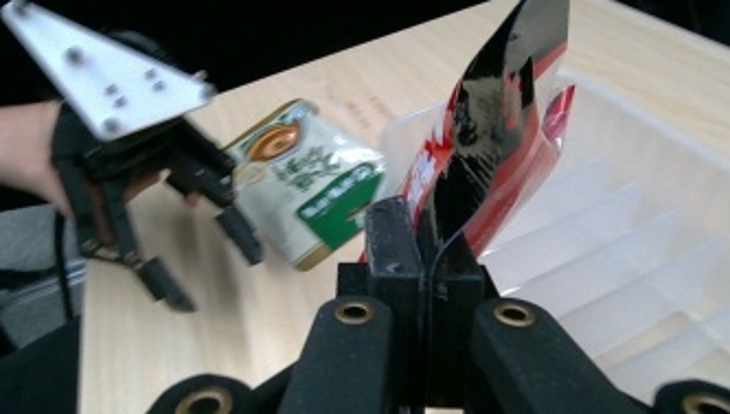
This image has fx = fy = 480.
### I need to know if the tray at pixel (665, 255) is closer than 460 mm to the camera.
Yes

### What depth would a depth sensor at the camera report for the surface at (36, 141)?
274 mm

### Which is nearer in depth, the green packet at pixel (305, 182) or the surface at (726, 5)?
The green packet at pixel (305, 182)

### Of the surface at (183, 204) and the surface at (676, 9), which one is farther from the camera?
The surface at (676, 9)

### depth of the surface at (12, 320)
1174 mm

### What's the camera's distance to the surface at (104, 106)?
223 mm

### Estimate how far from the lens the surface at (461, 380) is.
78 mm

